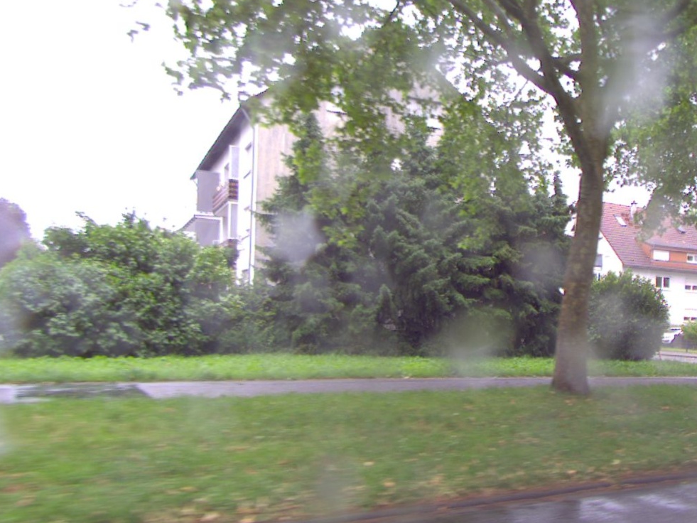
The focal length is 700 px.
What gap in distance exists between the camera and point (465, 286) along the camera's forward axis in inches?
1115

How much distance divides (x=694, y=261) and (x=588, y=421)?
6135 centimetres

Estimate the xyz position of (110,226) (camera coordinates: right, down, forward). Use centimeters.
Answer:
(-796, -108, 2519)

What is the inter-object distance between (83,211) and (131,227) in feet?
7.18

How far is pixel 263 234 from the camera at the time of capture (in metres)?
31.4

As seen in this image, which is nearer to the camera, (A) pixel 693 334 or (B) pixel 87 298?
(B) pixel 87 298

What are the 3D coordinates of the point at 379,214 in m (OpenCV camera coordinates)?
(1.23, -1.68, 26.93)

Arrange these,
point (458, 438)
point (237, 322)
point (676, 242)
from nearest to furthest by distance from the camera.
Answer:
point (458, 438)
point (237, 322)
point (676, 242)

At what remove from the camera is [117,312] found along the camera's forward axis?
22016 millimetres

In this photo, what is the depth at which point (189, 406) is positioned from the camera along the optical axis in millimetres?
9380

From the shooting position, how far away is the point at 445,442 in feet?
24.5

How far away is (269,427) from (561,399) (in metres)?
4.90

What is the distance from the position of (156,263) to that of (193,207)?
1838cm

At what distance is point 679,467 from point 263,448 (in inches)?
175

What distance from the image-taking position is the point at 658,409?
10.0 m

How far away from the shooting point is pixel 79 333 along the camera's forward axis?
70.5 feet

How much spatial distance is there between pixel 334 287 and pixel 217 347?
15.5ft

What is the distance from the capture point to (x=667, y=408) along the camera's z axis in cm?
1008

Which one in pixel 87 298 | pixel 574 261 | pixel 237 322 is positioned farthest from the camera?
pixel 237 322

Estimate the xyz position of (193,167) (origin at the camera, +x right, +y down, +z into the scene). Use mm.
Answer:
(-8529, -4999, 41487)

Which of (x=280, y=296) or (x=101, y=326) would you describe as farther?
(x=280, y=296)

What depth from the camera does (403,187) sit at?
92.4 ft

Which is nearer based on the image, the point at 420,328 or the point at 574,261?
the point at 574,261
